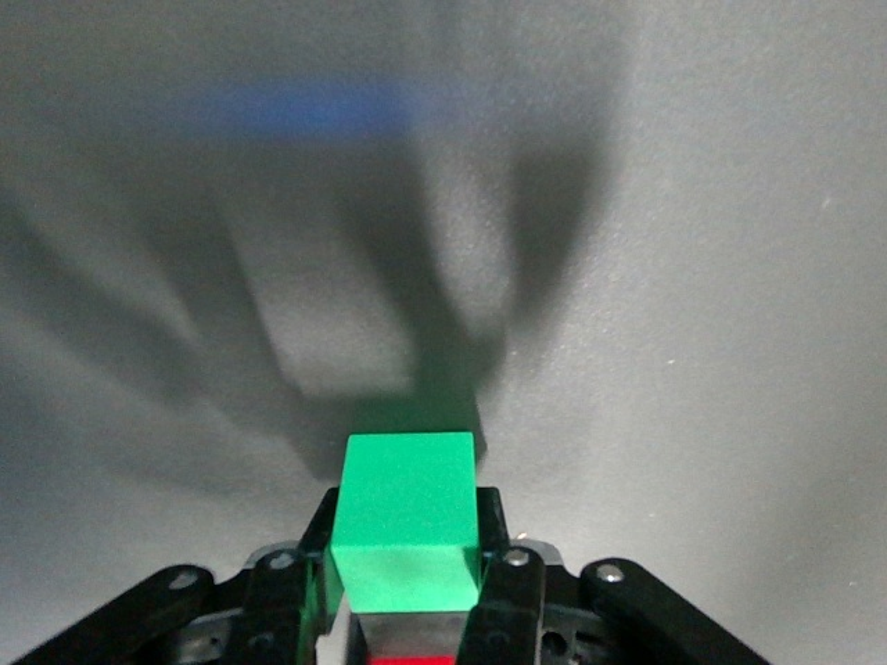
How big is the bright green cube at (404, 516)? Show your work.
Actual span ≈ 4.5 cm
Opposite edges: (403, 433), (406, 611)
Apparent span = √((406 - 403)² + (611 - 433)²) = 178 px
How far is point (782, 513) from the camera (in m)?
0.19
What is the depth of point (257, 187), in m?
0.10
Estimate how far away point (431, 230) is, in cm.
11.0
